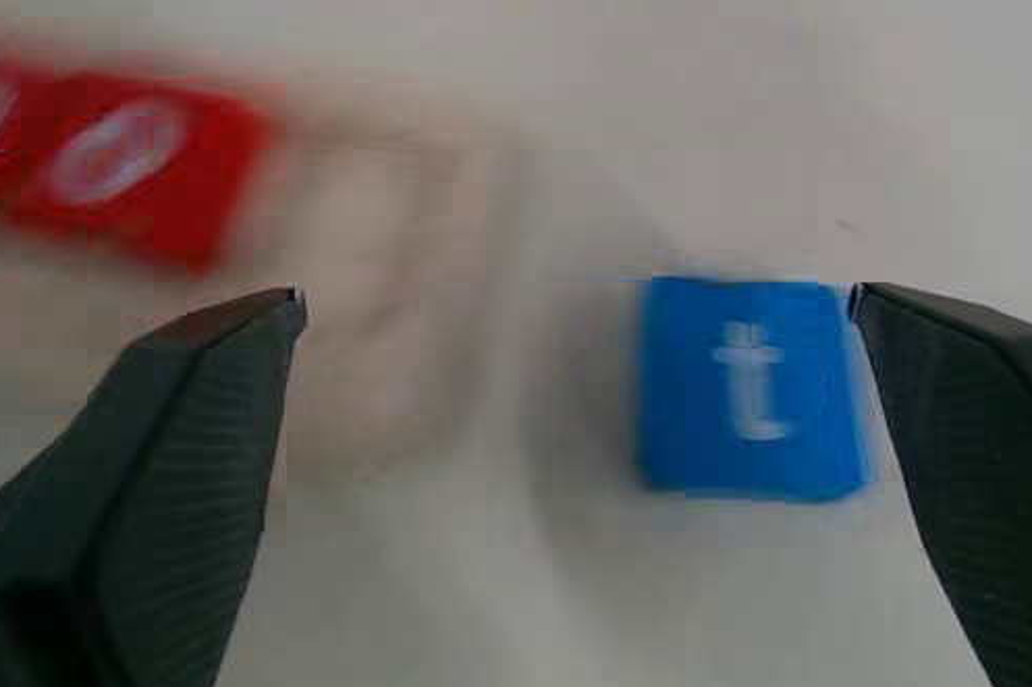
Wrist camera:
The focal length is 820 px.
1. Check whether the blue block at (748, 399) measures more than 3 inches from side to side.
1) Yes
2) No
2
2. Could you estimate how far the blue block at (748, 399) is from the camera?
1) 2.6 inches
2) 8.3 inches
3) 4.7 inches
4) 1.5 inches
3
